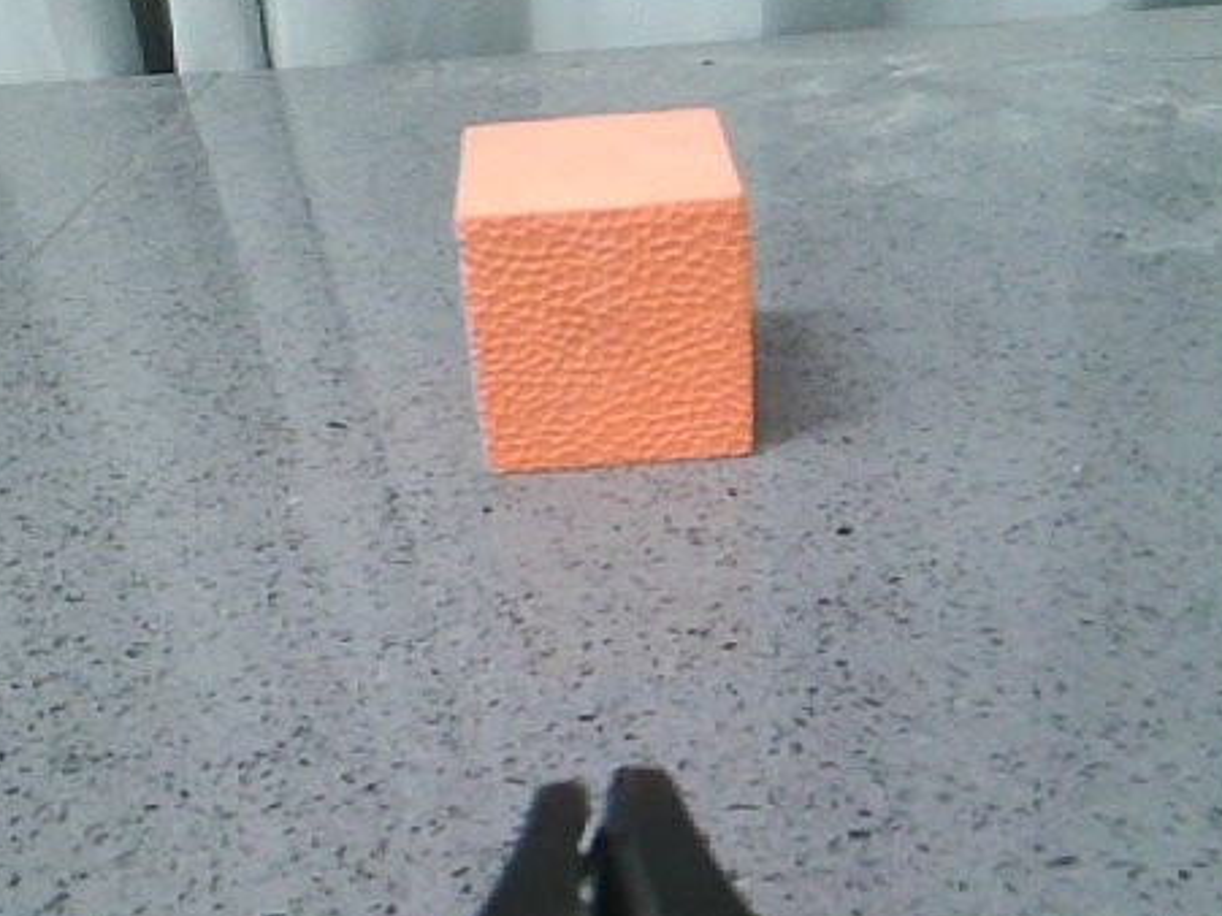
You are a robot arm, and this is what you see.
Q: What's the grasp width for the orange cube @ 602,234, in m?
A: 0.058
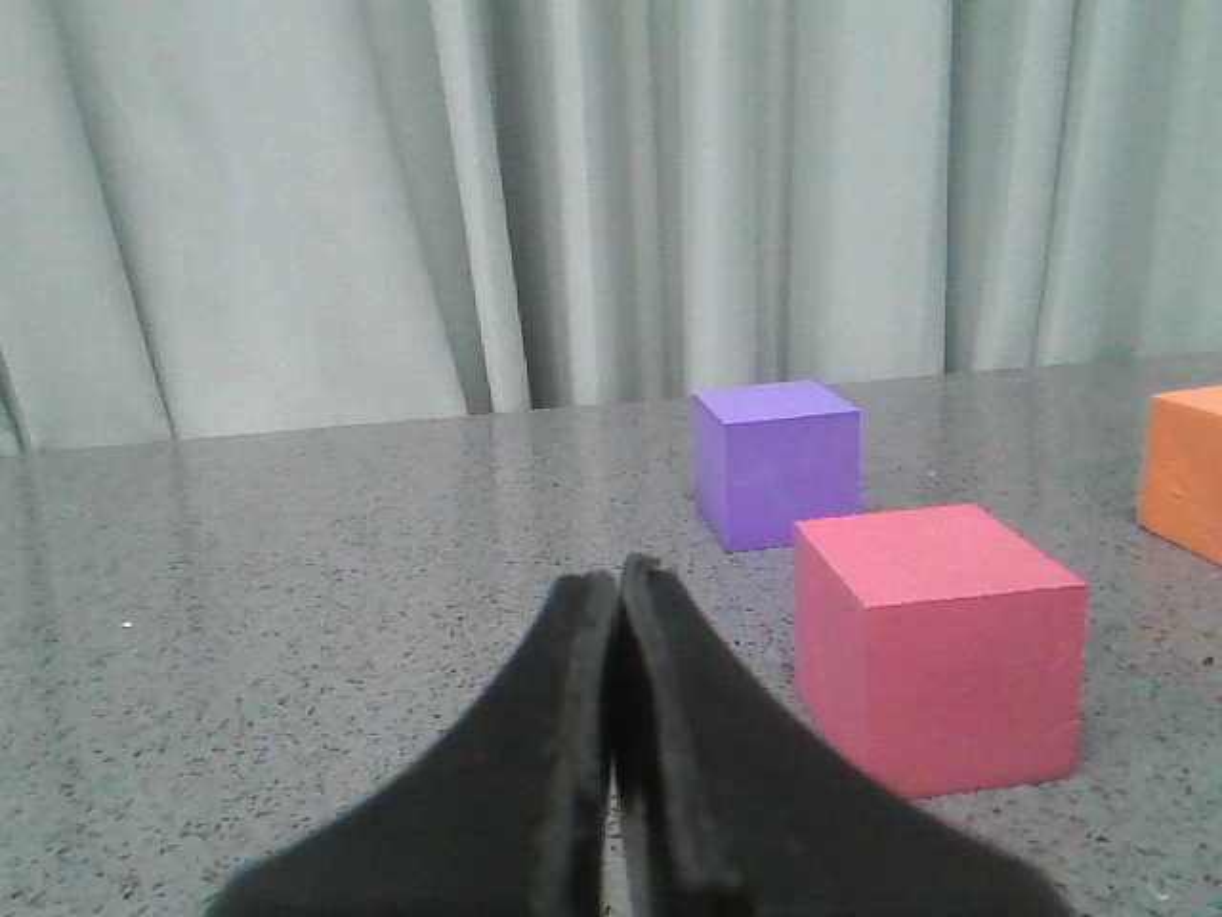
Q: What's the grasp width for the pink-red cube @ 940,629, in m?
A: 0.083
